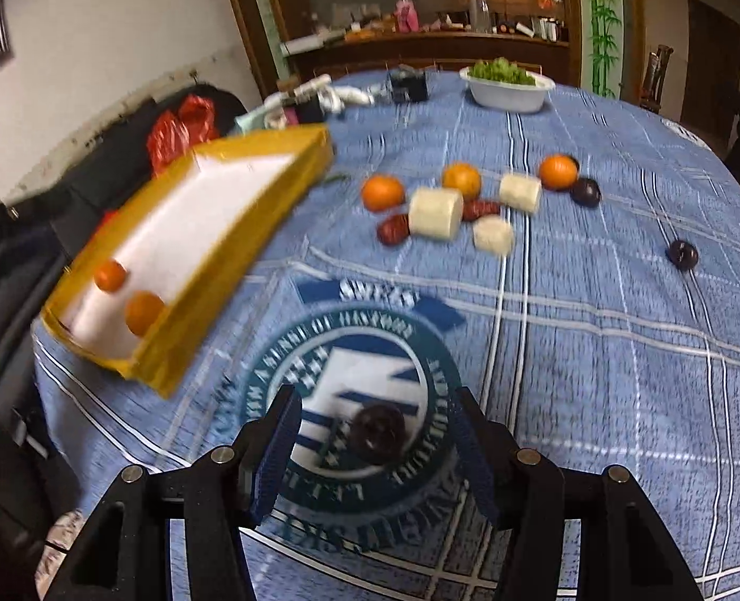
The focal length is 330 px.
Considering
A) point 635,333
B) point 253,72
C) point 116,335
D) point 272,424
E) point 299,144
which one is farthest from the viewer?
point 253,72

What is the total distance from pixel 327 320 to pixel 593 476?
16.0cm

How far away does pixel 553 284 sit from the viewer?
181 millimetres

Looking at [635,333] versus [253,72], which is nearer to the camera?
[635,333]

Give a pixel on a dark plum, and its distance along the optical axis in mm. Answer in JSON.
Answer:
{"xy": [378, 432], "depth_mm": 127}

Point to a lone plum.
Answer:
(682, 254)

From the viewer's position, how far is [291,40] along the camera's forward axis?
110.2cm

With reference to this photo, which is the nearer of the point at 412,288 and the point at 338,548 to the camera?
the point at 338,548

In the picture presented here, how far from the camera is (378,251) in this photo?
0.736 ft

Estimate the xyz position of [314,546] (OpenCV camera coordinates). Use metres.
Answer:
(-0.024, 0.107, 0.110)

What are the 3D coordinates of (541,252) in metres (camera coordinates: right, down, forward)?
(0.118, -0.034, 0.200)

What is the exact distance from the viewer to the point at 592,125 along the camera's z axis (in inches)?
13.67

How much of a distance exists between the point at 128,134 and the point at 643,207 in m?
1.519

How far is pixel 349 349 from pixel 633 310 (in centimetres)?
18.0

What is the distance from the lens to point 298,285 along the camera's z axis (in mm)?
212

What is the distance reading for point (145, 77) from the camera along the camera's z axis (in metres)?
0.958

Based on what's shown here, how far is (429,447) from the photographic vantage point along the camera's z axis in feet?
0.440

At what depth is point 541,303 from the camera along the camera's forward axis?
0.173m
